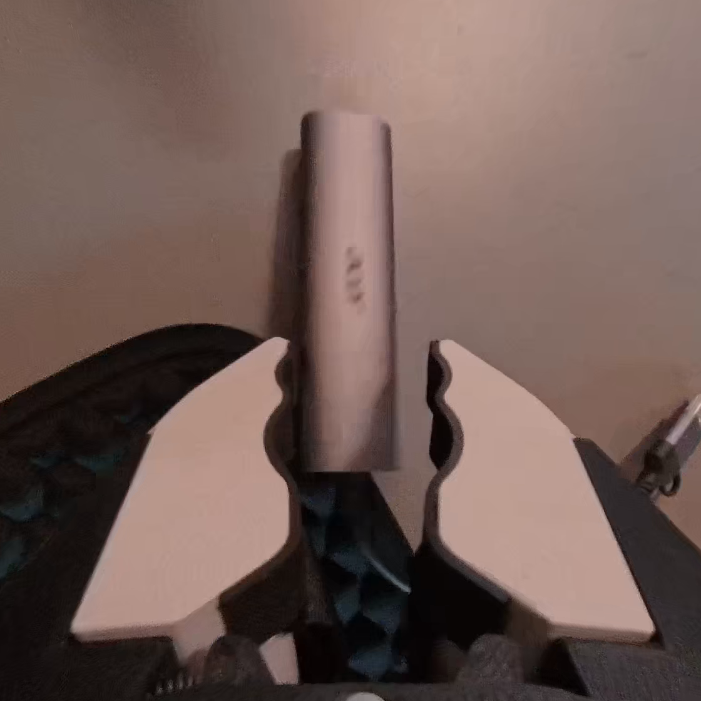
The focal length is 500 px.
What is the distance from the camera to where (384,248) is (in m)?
0.153

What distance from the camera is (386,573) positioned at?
0.522 feet

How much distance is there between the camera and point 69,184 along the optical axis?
15.9 cm

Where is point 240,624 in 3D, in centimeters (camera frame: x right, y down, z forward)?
(-1.5, 3.8, 6.7)

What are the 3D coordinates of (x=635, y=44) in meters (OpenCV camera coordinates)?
(0.112, -0.118, 0.201)

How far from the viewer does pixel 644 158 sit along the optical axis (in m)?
0.202

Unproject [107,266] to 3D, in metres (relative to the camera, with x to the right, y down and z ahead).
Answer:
(-0.075, -0.025, 0.161)

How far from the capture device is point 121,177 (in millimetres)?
162

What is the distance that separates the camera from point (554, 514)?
0.076 meters

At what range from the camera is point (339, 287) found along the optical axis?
0.481 ft

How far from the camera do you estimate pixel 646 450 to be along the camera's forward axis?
202mm

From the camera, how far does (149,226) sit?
0.164 m
